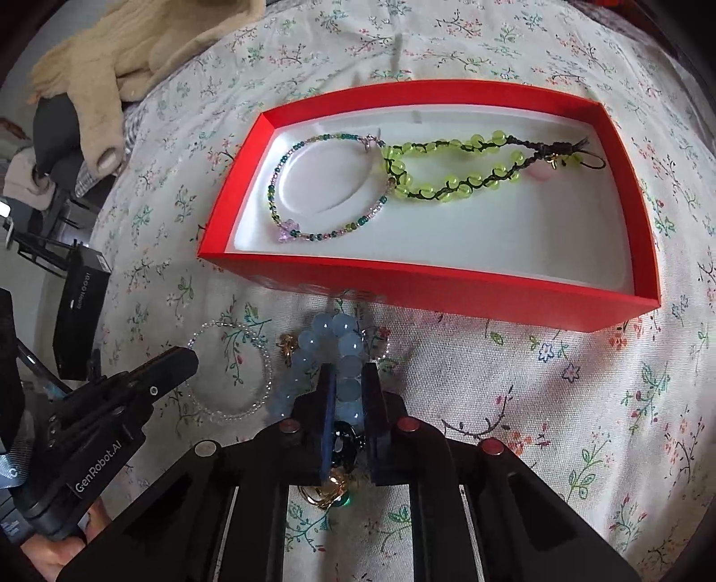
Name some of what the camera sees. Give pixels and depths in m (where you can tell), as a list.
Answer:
- dark box (80,313)
- small multicolour bead bracelet (322,188)
- red box (447,286): 0.080 m
- pale blue bead bracelet (331,349)
- beige knit garment (134,49)
- yellow-green bead bracelet (452,165)

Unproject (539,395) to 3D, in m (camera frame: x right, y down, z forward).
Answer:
(0.085, 0.042, 0.097)

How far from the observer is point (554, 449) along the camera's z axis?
0.09 m

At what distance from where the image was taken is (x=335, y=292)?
128 mm

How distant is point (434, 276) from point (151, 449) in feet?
0.81

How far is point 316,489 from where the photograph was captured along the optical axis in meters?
0.11

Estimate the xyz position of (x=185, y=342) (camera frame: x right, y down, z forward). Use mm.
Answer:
(-123, 30, 178)

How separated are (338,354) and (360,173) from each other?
3.44 inches

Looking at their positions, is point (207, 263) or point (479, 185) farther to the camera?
point (207, 263)

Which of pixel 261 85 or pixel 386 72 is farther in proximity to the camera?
pixel 261 85

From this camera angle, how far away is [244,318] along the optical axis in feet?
0.54

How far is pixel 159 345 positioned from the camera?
0.18 meters

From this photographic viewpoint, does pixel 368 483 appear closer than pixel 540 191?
No

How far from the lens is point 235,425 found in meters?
0.15

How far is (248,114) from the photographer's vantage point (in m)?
0.22

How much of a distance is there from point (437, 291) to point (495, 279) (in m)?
0.03

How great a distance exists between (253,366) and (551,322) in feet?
0.51

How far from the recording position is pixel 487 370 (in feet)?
0.35
